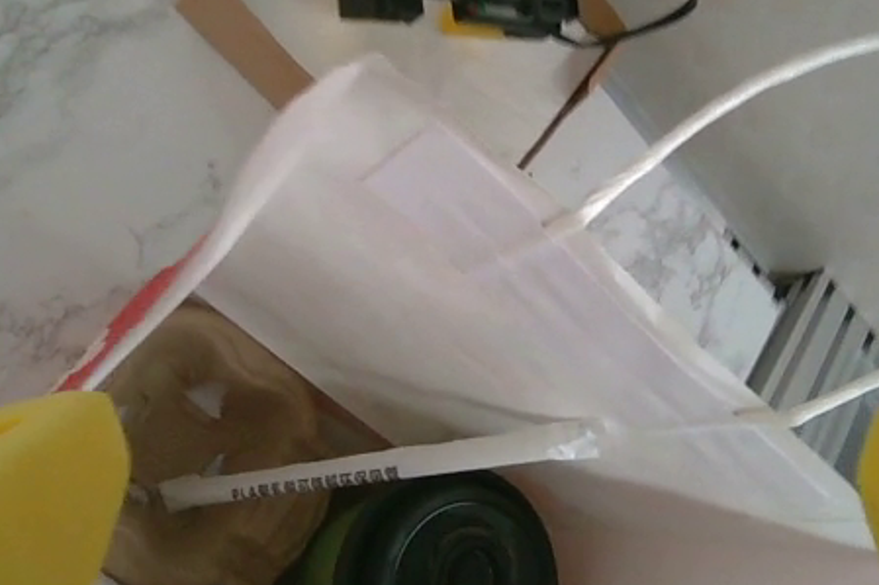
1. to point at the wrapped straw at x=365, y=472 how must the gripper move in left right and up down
Left 4.9 cm and down 15.6 cm
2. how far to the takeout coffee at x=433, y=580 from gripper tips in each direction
Left 2.1 cm, down 17.3 cm and forward 9.7 cm
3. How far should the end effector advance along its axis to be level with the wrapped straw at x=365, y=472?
12.9 cm
